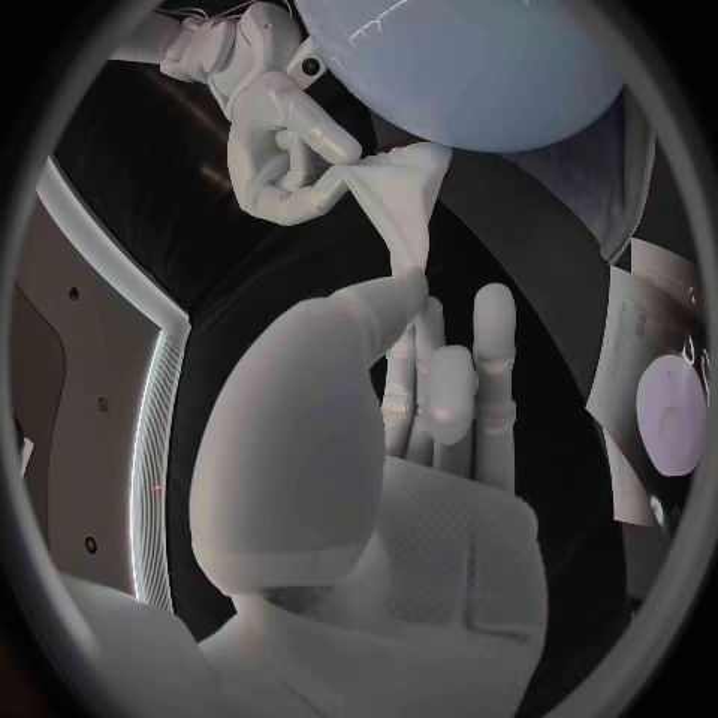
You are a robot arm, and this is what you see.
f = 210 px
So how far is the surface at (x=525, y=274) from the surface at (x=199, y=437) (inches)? ~47.4 in
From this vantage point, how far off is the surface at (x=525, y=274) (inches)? ~8.7 in
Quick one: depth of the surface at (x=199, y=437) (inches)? ~30.0 in
